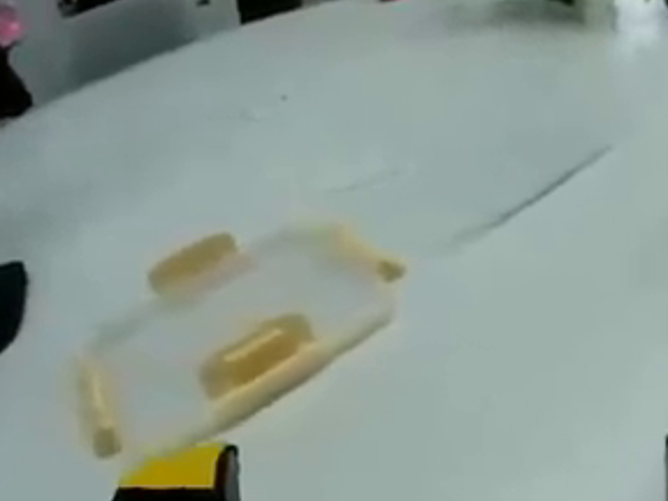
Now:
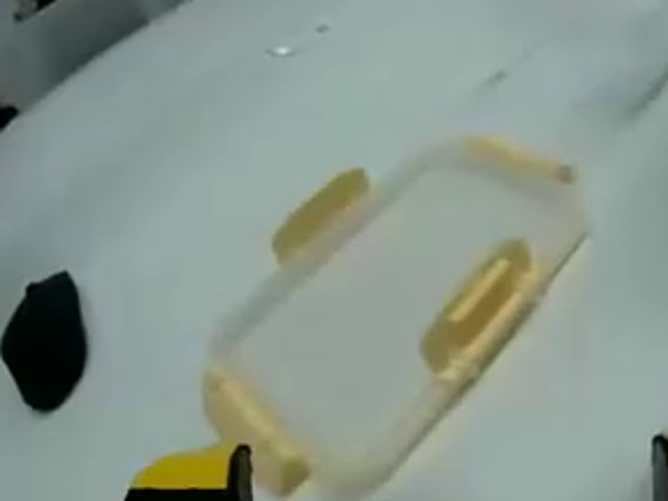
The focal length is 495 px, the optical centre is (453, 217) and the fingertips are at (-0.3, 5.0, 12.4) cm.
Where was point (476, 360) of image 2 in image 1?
[250, 399]
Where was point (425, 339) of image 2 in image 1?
[203, 371]
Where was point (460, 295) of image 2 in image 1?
[237, 345]
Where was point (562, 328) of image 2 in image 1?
[336, 391]
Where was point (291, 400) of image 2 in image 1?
[130, 396]
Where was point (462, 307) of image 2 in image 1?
[235, 354]
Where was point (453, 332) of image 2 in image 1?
[230, 371]
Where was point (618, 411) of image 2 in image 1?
[342, 466]
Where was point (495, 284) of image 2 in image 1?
[266, 345]
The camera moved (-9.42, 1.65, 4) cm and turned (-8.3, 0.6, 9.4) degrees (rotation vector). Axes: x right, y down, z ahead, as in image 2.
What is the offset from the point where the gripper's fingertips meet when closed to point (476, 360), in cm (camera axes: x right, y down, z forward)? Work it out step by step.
Match in image 1: (250, 399)
Lens distortion: too large to triangulate
Depth by eye: about 17.8 cm
Right of the camera: about 0.8 cm
Down from the camera: about 5.3 cm
Offset = (right, down, depth) - fingertips = (0.8, 5.3, 17.8) - (-0.3, 5.0, 12.4) = (1.1, 0.3, 5.4) cm
Would closing now pinch that exact spot? no
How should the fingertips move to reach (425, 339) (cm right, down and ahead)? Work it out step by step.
Match in image 1: (203, 371)
Lens distortion: too large to triangulate
Depth by eye: about 16.4 cm
Right of the camera = (x - centre x) * depth / focal length = (425 - 453) * 16.4 / 495 = -0.9 cm
Down from the camera = (y - centre y) * depth / focal length = (339 - 217) * 16.4 / 495 = 4.0 cm
Offset = (right, down, depth) - fingertips = (-0.9, 4.0, 16.4) - (-0.3, 5.0, 12.4) = (-0.6, -1.0, 4.0) cm
Would closing now pinch that exact spot? no
